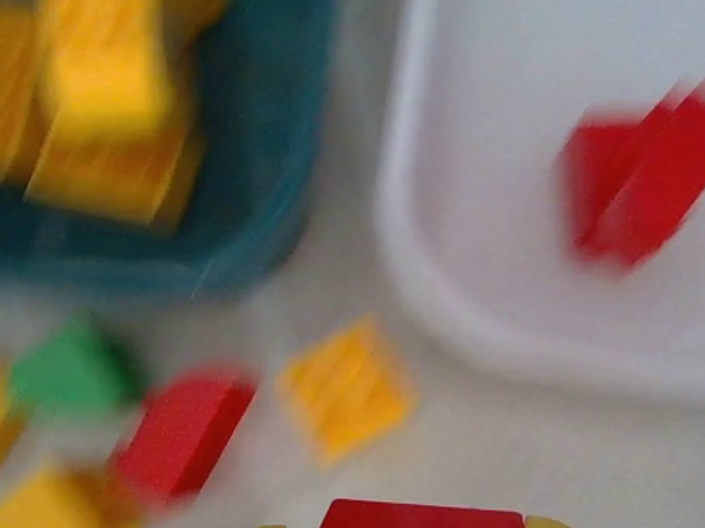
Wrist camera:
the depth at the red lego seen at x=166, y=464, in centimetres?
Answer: 19.5
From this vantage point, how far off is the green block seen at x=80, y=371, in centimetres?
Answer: 20.1
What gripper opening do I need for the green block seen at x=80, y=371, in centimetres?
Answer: 3.3
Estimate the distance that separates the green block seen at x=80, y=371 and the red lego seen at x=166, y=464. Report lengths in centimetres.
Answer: 4.1
